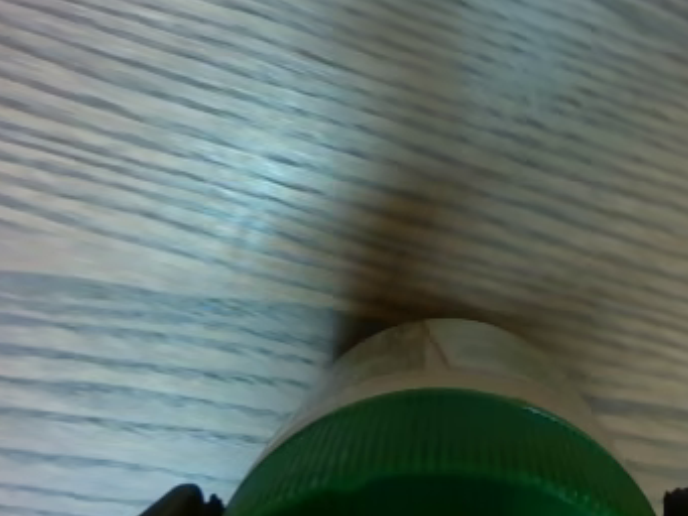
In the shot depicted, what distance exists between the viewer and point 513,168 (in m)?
0.143

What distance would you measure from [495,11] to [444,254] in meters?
0.054

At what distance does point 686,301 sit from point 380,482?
0.115 metres

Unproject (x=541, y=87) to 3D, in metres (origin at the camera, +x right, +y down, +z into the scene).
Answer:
(0.043, -0.037, 0.138)

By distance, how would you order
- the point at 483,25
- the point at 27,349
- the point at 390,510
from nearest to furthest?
the point at 390,510 < the point at 483,25 < the point at 27,349

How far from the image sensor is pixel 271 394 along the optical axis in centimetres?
16.2

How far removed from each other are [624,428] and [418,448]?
112 millimetres

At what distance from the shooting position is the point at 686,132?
137 mm

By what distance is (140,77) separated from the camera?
0.146 meters

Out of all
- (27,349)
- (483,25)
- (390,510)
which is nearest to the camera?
(390,510)

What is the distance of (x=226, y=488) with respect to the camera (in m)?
0.169

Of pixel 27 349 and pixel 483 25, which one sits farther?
pixel 27 349

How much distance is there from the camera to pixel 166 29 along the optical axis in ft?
0.471

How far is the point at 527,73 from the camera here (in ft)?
0.453

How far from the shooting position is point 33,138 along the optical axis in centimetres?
15.2

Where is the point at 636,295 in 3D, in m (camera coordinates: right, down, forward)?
(0.070, 0.009, 0.147)

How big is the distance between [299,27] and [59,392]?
10.1cm

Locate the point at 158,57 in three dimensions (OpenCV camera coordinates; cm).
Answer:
(-3.7, -4.1, 14.5)

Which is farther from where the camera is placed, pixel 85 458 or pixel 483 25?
pixel 85 458

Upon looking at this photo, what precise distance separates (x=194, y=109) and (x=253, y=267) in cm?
3.6

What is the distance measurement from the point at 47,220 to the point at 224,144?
43 millimetres

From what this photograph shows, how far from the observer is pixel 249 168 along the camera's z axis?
0.489 ft
